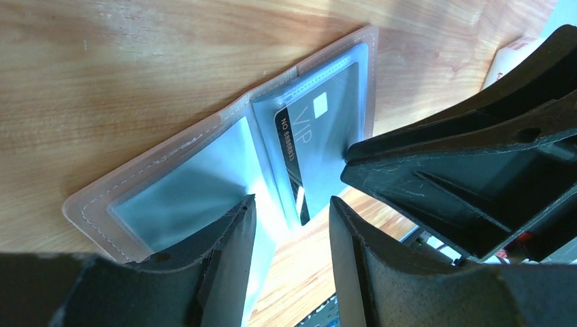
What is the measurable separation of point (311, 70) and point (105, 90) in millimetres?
84

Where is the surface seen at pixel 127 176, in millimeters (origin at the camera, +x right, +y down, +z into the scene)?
(-58, 3, 102)

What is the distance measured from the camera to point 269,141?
13.1 centimetres

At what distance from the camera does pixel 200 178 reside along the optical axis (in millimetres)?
120

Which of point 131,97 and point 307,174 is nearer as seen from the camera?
point 131,97

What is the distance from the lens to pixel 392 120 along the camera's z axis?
9.20 inches

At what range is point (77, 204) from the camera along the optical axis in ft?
0.311

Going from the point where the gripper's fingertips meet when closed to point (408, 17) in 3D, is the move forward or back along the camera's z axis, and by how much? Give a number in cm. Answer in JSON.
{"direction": "forward", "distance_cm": 3.4}

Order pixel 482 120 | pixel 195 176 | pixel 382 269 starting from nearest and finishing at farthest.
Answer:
pixel 382 269
pixel 195 176
pixel 482 120

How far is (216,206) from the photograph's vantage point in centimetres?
13.3

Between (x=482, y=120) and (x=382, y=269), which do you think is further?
(x=482, y=120)

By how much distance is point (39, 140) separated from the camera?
0.080 metres

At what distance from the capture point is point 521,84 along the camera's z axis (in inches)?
5.40

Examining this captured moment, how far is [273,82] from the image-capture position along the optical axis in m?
0.128

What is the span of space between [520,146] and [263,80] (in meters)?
0.106

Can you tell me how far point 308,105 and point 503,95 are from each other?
0.311 ft

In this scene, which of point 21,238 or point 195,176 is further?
point 195,176

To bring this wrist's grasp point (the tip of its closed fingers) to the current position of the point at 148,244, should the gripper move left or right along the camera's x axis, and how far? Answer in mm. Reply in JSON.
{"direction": "left", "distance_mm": 56}

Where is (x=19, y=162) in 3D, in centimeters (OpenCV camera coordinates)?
(-7.5, -0.1, 7.9)

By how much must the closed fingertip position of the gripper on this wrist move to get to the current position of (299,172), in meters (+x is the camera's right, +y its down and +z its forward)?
(0.004, -0.014, 0.002)

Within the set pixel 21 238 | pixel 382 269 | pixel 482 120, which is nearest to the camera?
pixel 382 269

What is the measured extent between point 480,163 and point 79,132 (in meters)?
0.154

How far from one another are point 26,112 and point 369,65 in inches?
6.25

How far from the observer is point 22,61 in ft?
0.233

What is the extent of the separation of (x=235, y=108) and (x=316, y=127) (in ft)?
0.137

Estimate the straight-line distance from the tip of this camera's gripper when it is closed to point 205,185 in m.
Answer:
0.045

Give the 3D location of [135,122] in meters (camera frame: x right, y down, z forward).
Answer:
(-0.052, -0.014, 0.096)
